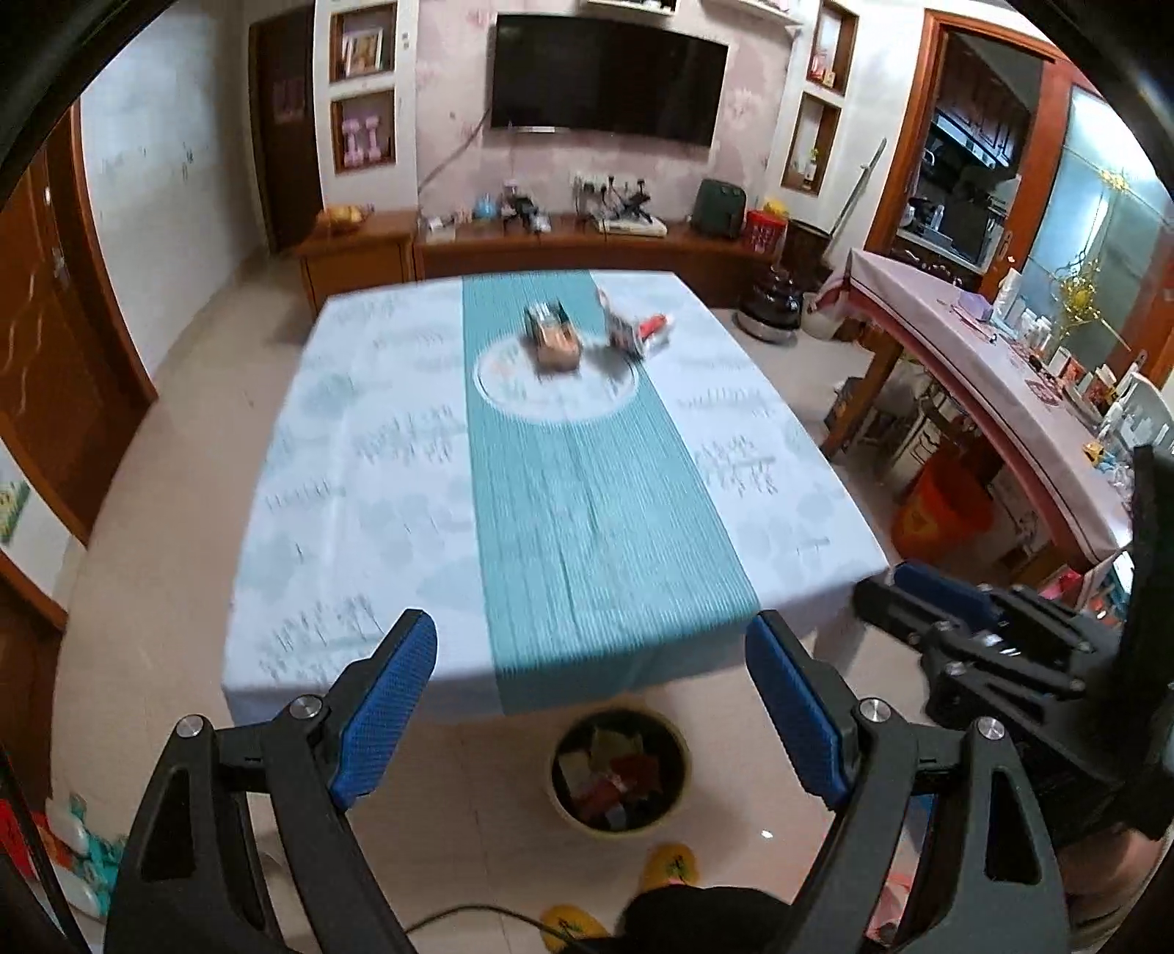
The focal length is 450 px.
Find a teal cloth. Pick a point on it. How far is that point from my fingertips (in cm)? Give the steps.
Where the fingertips would meet: at (584, 614), depth ≈ 13.1 cm
Teal cloth: at (609, 558), depth ≈ 38.0 cm
Ahead = object depth - fingertip depth = 38.0 - 13.1 = 24.9 cm
Right of the fingertips ≈ 2.1 cm
Down from the fingertips ≈ 1.7 cm
Total distance = sqrt(ahead^2 + right^2 + down^2) = sqrt(24.9^2 + 2.1^2 + 1.7^2) = 25.0 cm
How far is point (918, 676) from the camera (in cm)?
94.5
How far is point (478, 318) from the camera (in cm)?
61.2
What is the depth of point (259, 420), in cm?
135.9
